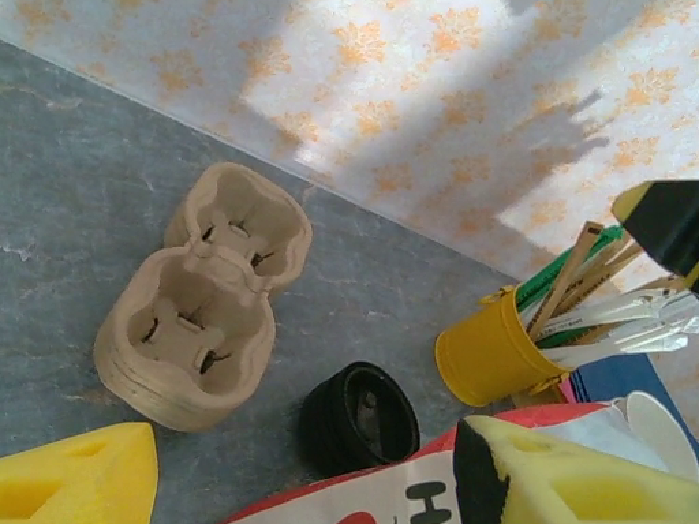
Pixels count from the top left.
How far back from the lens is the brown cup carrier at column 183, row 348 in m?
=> 0.389 m
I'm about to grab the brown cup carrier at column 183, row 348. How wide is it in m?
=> 0.104 m
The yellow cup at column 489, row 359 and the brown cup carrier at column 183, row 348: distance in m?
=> 0.316 m
